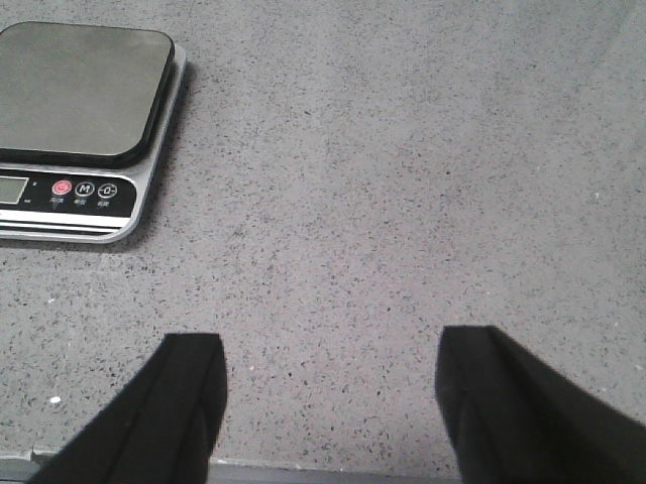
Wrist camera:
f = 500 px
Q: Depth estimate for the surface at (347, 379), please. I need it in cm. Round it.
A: 29 cm.
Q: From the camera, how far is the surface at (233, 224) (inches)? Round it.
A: 14 in.
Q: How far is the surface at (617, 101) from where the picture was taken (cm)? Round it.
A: 46 cm.
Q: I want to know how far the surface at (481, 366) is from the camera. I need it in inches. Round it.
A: 4 in.
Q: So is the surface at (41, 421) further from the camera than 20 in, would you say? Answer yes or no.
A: No.
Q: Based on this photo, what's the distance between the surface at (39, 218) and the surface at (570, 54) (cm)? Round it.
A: 49 cm.
